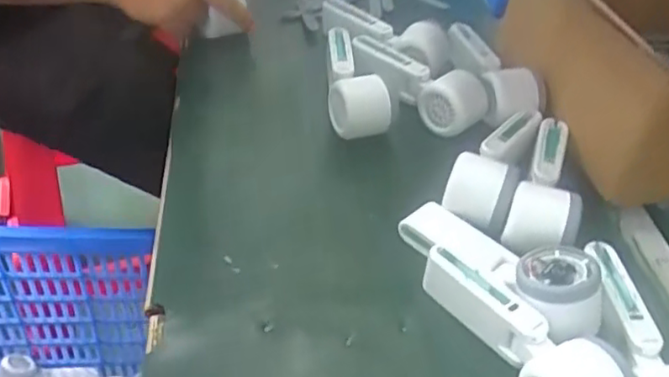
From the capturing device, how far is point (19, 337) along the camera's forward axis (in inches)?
42.62

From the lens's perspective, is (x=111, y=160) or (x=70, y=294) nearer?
(x=111, y=160)

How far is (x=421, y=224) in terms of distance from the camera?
53.8 cm

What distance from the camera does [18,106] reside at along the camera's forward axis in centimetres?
84.9

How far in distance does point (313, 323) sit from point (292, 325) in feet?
0.05

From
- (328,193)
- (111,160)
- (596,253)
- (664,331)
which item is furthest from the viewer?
(111,160)

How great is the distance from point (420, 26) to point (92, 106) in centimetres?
43.0

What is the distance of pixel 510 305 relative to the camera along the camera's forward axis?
449mm

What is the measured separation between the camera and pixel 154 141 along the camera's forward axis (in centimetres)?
90.1

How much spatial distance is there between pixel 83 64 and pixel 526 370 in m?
0.59

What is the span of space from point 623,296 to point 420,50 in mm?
363

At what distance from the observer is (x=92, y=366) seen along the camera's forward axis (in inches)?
44.82

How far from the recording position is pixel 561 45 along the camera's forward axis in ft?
2.20

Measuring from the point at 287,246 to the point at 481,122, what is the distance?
0.25 meters

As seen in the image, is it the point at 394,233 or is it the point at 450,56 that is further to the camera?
the point at 450,56

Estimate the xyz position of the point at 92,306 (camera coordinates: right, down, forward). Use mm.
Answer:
(-399, 194, 1048)

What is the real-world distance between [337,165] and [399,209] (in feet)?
0.27

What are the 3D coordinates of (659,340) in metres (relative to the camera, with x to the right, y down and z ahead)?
(0.224, 0.105, 0.439)

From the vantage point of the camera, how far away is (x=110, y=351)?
1.14 m

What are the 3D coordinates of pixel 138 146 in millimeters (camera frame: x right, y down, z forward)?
(-273, -58, 887)

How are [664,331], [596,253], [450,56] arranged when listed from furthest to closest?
1. [450,56]
2. [596,253]
3. [664,331]

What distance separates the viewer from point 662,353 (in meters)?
0.43

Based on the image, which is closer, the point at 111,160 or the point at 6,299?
the point at 111,160
